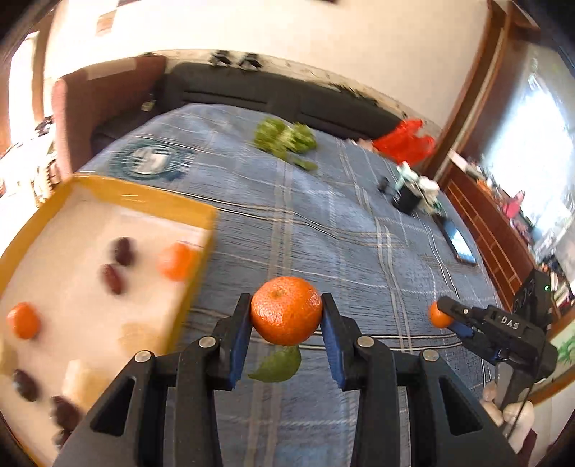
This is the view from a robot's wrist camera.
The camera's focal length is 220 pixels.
Operator: Depth to the mandarin, please. I need it in inches.
Robot: 3.9 inches
Operator: Estimate how far the red bag near (400, 139) lies from the phone near (460, 244) in the physical scene. I need it in inches.
Robot: 34.2 inches
Operator: How far does the small black box near (408, 199) lie from the point of view of this shot in inches?
Robot: 15.6 inches
Operator: How far does the camera sit from the yellow-rimmed box near (144, 201) in inches?
Robot: 8.4 inches
